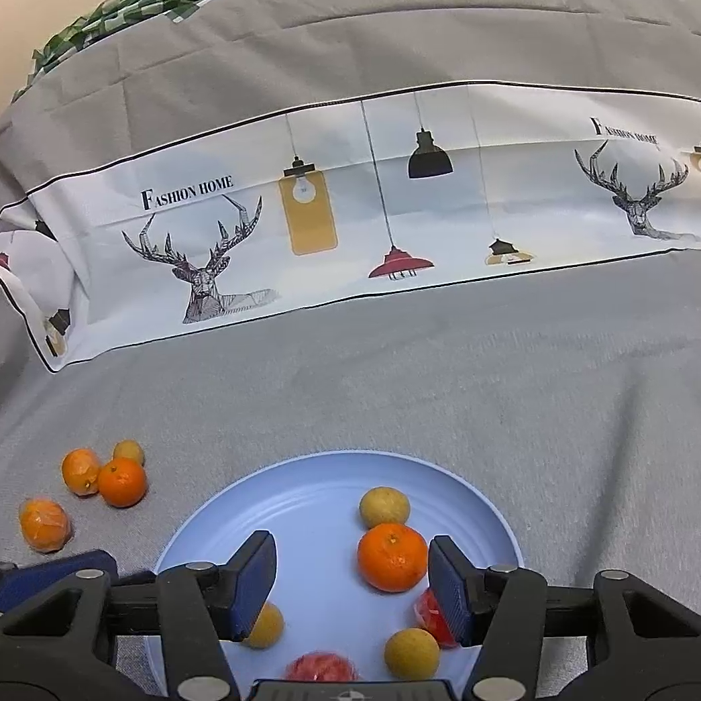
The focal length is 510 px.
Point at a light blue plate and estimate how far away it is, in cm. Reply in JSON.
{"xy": [307, 499], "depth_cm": 32.0}
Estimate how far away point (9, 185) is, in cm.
57.6
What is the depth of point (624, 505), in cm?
27.1
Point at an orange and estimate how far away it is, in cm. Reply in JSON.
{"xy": [392, 553], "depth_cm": 25.2}
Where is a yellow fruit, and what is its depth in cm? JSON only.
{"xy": [411, 653], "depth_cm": 21.0}
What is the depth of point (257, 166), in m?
0.59
